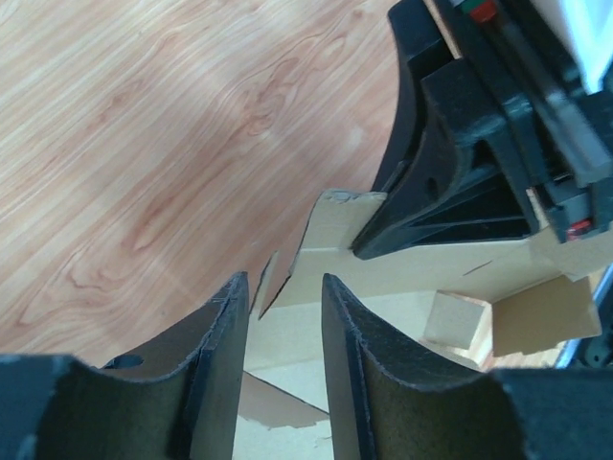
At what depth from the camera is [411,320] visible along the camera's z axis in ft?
1.10

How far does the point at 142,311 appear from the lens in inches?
11.18

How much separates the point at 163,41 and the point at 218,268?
17.9 cm

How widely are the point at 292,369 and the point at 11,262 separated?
0.677 feet

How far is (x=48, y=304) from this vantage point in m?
0.26

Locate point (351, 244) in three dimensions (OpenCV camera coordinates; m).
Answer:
(0.022, 0.007, 0.204)

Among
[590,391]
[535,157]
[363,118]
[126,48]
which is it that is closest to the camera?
[590,391]

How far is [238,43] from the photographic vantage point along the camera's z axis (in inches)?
13.15

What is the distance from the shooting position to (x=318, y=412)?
1.045ft

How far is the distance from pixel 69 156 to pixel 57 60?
0.230 feet

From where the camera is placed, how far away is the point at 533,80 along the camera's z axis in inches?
3.70

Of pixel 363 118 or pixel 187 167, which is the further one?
pixel 363 118

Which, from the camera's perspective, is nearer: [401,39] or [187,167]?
[401,39]

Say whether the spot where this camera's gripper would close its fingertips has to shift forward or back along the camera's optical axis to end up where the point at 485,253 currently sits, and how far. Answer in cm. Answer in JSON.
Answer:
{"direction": "forward", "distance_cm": 11.4}

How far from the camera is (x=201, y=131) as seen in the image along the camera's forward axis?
0.32m

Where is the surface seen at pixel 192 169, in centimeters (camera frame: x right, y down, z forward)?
(-8.6, -4.6, 30.9)

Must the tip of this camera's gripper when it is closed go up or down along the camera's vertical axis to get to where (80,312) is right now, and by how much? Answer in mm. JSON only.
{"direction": "down", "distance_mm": 37}

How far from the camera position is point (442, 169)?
126mm

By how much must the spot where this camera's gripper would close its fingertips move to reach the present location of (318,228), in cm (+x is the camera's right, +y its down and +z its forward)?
(1.3, -1.9, 3.0)

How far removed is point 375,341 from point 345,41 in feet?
1.12

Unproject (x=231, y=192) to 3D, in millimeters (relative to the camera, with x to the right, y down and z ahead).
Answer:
(-58, -29, 317)

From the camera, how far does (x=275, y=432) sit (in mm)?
306

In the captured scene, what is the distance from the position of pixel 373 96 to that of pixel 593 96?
0.30 meters

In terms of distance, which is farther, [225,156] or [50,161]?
[225,156]

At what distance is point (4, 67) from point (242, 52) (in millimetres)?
170

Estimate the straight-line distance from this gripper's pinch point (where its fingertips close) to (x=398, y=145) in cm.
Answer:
6.6

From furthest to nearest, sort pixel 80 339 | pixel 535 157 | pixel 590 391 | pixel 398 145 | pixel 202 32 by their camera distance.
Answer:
pixel 202 32, pixel 80 339, pixel 398 145, pixel 535 157, pixel 590 391
